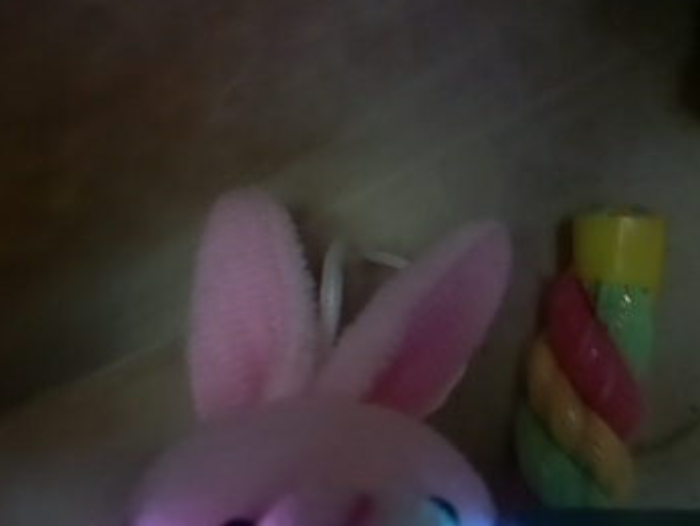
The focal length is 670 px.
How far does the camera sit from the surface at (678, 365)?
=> 9.8 cm.
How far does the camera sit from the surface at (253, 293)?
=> 7.9 cm.
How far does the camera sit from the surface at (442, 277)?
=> 8.2 cm.
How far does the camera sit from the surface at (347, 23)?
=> 8.6 cm.
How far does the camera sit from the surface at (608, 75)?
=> 9.2 cm.
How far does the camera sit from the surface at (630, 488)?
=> 9.8 cm.
